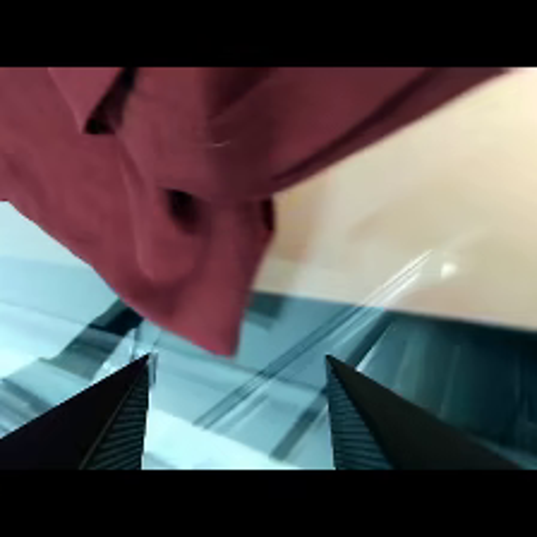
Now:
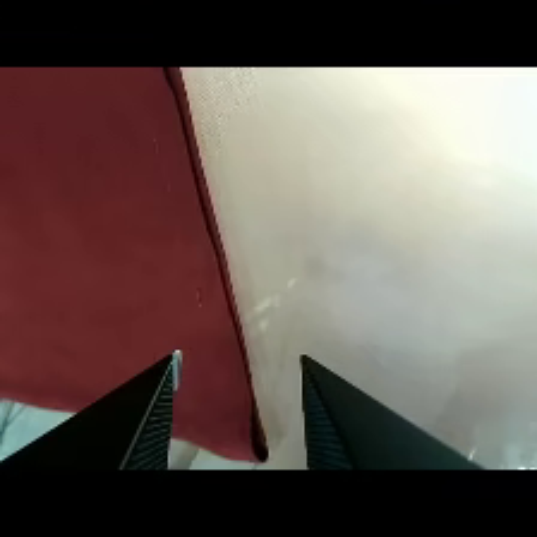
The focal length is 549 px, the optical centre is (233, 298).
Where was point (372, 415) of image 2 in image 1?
on the gripper
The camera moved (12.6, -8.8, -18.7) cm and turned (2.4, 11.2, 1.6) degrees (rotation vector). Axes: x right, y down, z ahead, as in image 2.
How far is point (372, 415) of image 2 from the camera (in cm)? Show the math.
Same point in image 1: it moves with the camera, so can't triangulate
Estimated depth ≈ 12.9 cm
